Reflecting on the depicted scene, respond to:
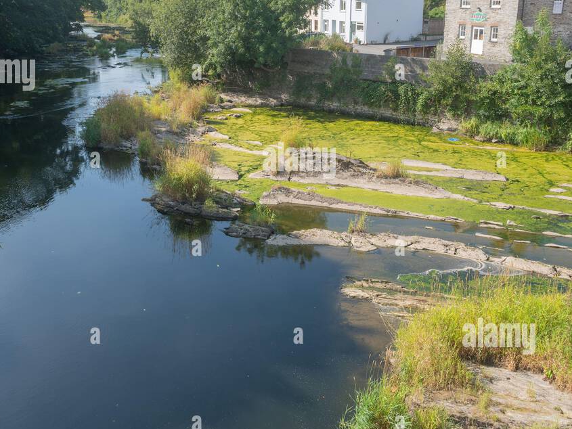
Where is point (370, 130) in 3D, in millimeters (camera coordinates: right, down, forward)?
(3918, -3872, 26473)

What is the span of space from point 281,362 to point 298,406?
122 cm

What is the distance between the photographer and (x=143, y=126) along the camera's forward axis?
80.3 ft

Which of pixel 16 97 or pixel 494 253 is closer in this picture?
pixel 494 253

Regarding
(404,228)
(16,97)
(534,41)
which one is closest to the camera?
(404,228)

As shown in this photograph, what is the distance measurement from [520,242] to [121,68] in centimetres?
3610

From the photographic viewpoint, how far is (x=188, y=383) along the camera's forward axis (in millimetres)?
9711

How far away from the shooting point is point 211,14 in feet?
105

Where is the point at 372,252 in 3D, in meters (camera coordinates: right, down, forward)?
(2.17, 0.93, 14.40)

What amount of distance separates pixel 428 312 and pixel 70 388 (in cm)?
623

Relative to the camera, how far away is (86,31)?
73872 mm

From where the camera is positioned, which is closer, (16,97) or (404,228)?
(404,228)

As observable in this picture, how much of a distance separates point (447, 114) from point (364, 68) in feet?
18.7

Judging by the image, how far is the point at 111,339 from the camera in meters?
11.0

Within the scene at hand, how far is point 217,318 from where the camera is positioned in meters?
11.7

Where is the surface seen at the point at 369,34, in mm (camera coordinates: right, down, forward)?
(6808, -14687, 46472)

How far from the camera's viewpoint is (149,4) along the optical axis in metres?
49.6

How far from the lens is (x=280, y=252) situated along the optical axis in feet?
48.0

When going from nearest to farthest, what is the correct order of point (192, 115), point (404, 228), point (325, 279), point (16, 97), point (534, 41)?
point (325, 279) < point (404, 228) < point (534, 41) < point (192, 115) < point (16, 97)

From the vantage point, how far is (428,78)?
26.7 metres

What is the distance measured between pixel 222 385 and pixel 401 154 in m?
14.9

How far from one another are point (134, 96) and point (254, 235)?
1455cm
